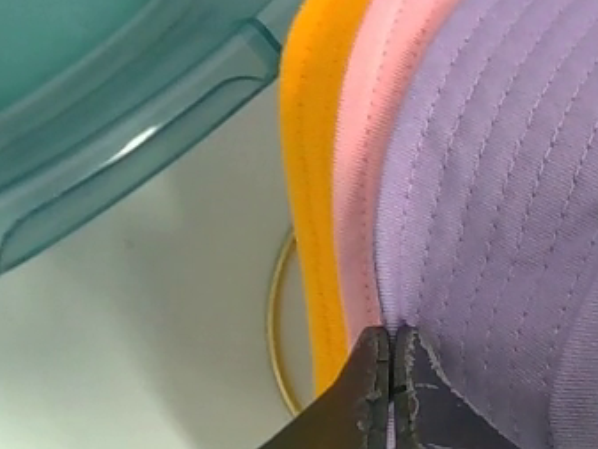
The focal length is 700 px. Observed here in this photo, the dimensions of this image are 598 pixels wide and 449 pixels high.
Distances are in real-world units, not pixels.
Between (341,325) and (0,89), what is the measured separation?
15.3 centimetres

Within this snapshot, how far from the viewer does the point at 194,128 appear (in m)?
0.192

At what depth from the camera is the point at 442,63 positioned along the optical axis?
14.9 cm

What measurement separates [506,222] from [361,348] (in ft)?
0.136

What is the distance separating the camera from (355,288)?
0.147 metres

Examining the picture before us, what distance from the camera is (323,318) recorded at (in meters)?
0.162

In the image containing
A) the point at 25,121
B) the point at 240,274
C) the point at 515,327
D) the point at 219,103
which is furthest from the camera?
the point at 240,274

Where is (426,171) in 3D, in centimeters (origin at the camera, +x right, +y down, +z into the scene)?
(2.7, -1.2, 14.5)

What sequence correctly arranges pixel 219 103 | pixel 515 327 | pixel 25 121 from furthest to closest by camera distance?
pixel 25 121, pixel 219 103, pixel 515 327

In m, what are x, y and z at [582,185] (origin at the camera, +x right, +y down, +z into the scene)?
(0.058, -0.008, 0.137)

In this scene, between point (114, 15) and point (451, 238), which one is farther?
point (114, 15)

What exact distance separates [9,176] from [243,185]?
0.378ft

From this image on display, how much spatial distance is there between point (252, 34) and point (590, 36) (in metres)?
0.092

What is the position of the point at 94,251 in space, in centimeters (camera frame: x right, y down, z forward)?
(-7.2, 0.9, 25.6)

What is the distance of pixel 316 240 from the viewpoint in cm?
16.3

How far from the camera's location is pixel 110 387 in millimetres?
257

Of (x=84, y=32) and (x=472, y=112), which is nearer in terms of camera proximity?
(x=472, y=112)

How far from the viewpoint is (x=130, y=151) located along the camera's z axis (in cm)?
18.1

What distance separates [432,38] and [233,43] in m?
0.064

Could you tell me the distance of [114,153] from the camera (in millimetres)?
179

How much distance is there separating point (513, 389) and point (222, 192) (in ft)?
0.549

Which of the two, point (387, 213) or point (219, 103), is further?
point (219, 103)

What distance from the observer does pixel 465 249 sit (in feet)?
0.465
